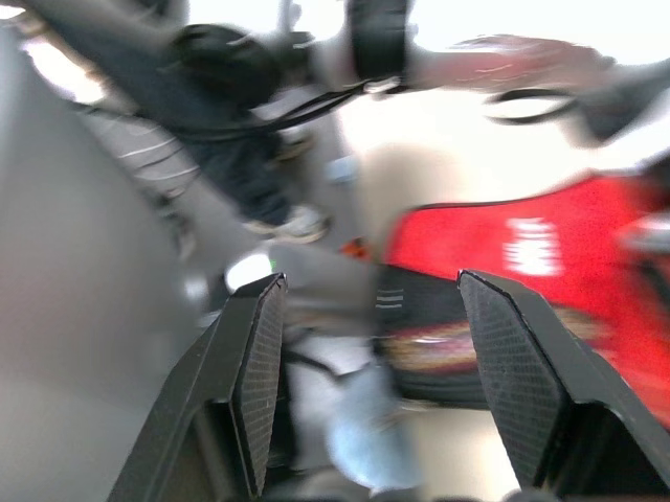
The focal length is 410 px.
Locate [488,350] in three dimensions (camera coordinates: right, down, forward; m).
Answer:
(0.035, 0.022, 0.091)

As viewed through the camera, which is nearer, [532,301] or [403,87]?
[532,301]

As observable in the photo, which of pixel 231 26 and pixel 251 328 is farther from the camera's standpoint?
pixel 231 26

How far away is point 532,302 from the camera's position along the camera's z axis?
7.9 centimetres

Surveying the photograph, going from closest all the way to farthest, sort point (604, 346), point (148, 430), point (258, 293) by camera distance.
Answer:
1. point (148, 430)
2. point (258, 293)
3. point (604, 346)

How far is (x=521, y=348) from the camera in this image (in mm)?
73

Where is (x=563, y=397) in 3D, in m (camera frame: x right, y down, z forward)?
(0.035, 0.022, 0.061)

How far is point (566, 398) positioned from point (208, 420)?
2.09 inches

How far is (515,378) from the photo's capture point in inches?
3.03

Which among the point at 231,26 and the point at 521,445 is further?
the point at 231,26

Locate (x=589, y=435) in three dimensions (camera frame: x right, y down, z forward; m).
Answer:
(0.039, 0.027, 0.061)

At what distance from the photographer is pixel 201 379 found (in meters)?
0.066

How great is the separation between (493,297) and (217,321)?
0.056 m

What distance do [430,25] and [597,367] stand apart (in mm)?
234

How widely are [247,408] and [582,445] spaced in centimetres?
5.2

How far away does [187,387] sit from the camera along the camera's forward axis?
0.213 ft

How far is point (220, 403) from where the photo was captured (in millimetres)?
62

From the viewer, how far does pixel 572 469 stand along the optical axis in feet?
0.213

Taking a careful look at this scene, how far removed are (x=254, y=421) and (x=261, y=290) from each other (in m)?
0.028

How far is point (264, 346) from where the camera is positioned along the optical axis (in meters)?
0.079

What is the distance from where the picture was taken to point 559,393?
0.061 metres

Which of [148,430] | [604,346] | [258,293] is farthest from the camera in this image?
[604,346]

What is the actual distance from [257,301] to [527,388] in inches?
2.05
